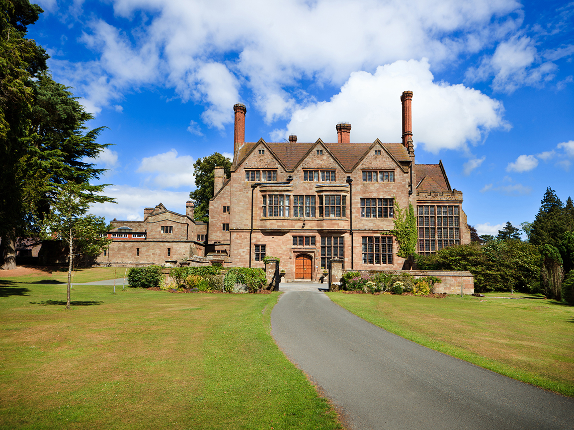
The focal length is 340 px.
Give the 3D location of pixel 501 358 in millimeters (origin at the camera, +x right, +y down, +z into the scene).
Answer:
(5481, 3656, 8395)

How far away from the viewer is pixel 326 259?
119ft

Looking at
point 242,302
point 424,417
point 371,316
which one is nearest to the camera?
point 424,417

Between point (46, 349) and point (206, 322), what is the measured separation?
5.07 metres

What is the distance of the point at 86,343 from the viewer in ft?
29.7

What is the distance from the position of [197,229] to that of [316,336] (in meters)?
43.7

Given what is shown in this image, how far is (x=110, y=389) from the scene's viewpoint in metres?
6.09

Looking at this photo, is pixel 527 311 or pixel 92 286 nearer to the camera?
pixel 527 311

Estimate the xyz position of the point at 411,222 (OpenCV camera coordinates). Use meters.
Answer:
(13.51, 0.83, 35.86)

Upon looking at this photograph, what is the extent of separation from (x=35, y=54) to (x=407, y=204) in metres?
33.5

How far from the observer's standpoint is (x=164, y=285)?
26.1 metres

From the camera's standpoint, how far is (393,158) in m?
37.1

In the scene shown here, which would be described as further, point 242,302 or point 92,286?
point 92,286

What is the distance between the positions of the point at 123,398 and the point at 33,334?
20.2 ft

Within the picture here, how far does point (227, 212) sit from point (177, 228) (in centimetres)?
1252

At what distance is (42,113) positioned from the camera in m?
33.9

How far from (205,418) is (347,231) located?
106ft

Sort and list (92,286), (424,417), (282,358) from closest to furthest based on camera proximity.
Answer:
(424,417) < (282,358) < (92,286)

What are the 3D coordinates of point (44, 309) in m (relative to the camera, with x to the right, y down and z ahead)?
(-10.49, 4.08, 14.85)

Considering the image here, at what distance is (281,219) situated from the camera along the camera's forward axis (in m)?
36.7

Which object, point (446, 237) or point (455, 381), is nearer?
point (455, 381)

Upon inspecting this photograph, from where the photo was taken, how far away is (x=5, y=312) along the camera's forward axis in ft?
44.3

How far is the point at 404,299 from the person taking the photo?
21.7 meters
